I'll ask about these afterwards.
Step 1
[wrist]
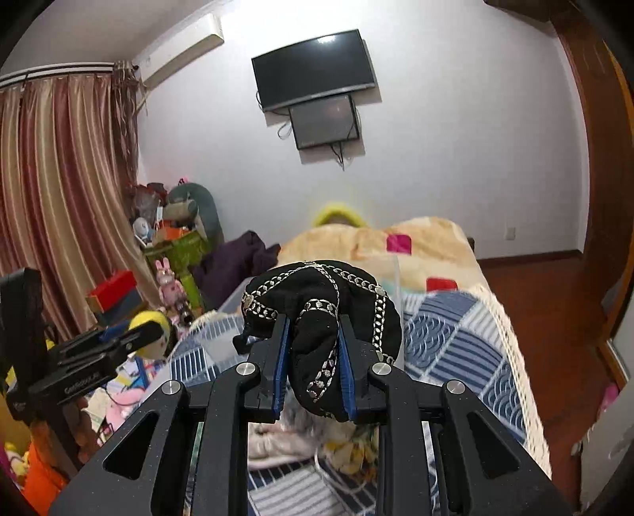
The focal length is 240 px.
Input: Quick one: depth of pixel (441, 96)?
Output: 1085mm
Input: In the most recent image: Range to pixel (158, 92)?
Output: 1453mm
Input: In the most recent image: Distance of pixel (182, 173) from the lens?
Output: 1743mm
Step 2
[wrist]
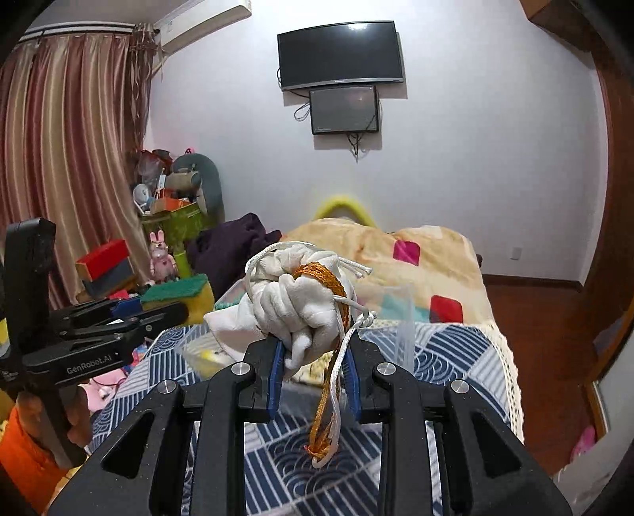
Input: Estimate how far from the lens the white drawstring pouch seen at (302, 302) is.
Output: 105mm
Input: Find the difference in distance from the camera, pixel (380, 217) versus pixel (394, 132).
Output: 276mm
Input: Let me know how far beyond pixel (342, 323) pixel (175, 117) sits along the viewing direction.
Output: 1432mm
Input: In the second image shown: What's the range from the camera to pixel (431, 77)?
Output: 987mm
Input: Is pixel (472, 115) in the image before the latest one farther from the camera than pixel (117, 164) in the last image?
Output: No
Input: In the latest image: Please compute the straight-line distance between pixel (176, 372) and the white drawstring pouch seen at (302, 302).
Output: 316mm
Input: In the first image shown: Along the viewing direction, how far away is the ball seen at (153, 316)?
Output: 193mm
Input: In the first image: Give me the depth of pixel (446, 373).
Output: 213mm
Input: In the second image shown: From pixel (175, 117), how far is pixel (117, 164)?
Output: 624mm
